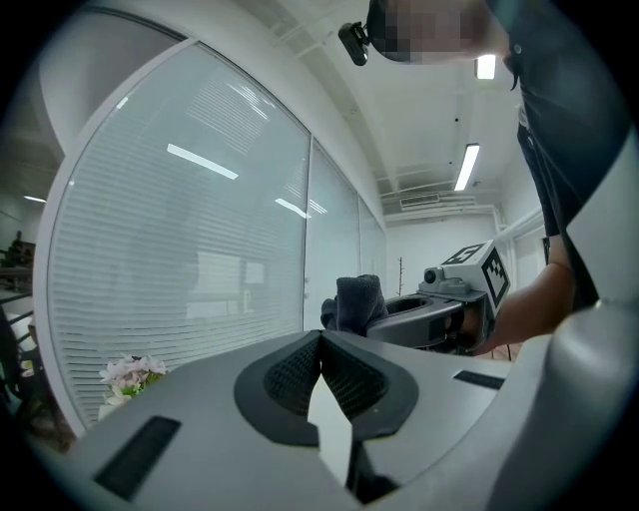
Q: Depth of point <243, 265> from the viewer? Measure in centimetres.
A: 57.0
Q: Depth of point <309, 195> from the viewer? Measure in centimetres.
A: 95.6
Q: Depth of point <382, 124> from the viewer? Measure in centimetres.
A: 170.6
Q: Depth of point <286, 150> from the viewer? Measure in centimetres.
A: 80.2
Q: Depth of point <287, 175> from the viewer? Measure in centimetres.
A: 80.3
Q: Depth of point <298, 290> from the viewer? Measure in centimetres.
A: 81.7
